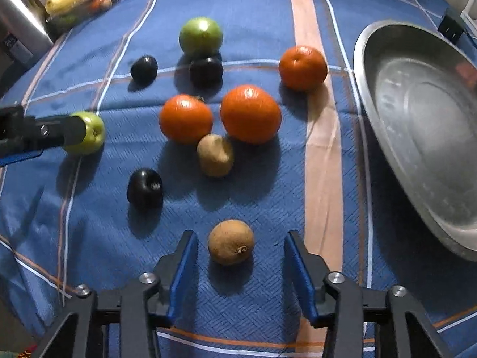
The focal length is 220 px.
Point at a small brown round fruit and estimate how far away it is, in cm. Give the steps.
Location: (231, 241)
Opposite edges: (208, 248), (253, 236)
Size in the image = sqrt((253 - 208)^2 + (248 - 236)^2) = 47 px
Actual size ≈ 2.6 cm
Depth = focal length * actual size / size in the image = 220 * 2.6 / 47 = 12.2 cm
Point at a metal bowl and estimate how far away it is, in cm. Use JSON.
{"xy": [416, 84], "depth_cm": 15.0}
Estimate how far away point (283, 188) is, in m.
0.139
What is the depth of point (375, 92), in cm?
14.7
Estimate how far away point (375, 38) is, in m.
0.137
